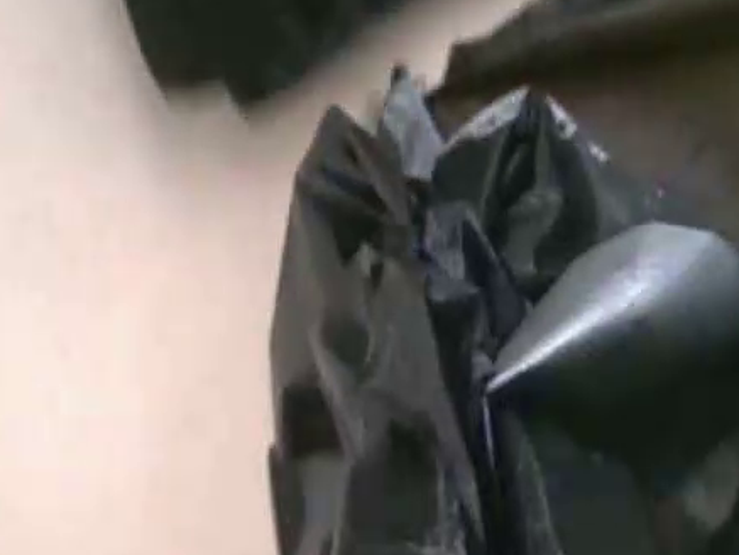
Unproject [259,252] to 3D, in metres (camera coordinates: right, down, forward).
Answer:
(-0.065, -0.010, 0.502)

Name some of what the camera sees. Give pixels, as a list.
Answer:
- black film (445, 442)

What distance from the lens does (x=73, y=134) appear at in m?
0.440

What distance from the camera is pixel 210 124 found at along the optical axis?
465 mm

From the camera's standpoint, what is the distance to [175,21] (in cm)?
42.0

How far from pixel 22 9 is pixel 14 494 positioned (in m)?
0.219

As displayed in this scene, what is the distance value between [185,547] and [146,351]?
0.395 feet

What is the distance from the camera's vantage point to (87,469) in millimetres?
512

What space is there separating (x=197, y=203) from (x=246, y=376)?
0.095 metres

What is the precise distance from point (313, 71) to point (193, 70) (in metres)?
0.067

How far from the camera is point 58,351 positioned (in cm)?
47.8

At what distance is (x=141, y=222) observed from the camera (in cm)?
47.0

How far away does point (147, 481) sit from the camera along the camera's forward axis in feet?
1.740

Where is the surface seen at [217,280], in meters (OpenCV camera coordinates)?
(-0.090, 0.002, 0.498)

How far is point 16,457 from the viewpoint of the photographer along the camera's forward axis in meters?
0.493
